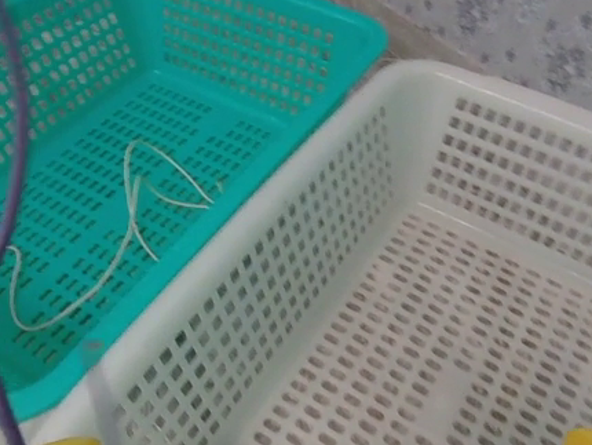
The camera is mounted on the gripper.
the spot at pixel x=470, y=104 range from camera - 35.9 cm
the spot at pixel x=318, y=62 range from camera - 43.0 cm
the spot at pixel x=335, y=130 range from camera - 32.0 cm
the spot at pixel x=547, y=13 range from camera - 48.4 cm
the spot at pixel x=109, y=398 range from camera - 22.0 cm
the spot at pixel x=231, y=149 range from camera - 45.7 cm
